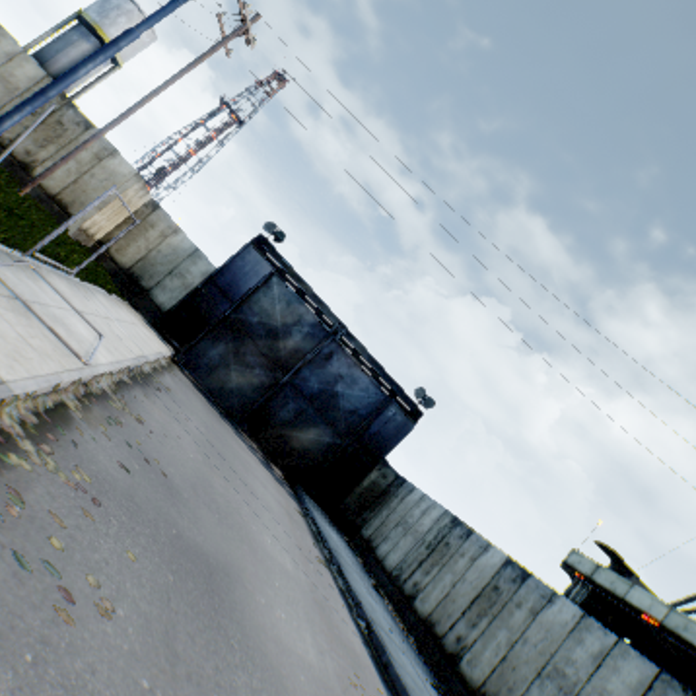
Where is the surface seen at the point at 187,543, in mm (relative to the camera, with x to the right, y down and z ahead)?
(-1894, 2254, 7871)

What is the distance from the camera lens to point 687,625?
23.0 metres

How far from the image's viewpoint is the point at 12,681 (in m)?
3.43

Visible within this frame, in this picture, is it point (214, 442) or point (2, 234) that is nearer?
point (2, 234)

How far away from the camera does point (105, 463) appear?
24.6 ft

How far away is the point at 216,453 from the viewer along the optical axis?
51.5 feet

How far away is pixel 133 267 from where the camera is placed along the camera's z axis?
2630 cm

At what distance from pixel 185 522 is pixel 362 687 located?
385cm

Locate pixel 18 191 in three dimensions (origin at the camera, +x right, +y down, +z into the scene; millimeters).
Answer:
(-9774, -4736, 18321)

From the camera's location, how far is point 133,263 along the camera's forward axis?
26.3 metres

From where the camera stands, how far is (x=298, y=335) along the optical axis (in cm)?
2779

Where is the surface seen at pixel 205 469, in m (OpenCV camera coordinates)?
(-2.77, 2.27, 12.70)

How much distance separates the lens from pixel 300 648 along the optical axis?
8635mm

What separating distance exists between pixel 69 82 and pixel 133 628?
1304 cm

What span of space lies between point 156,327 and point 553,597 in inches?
720

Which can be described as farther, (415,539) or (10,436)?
(415,539)

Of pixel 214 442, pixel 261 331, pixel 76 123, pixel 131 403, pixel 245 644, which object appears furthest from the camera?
pixel 261 331

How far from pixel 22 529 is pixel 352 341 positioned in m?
24.1

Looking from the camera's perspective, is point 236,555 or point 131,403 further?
point 131,403

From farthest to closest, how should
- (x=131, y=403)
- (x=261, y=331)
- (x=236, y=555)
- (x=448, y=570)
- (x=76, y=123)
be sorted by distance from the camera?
1. (x=261, y=331)
2. (x=76, y=123)
3. (x=448, y=570)
4. (x=131, y=403)
5. (x=236, y=555)

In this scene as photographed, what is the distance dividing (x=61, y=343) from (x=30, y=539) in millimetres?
5155

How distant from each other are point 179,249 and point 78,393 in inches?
742

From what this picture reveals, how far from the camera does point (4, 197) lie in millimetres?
15736
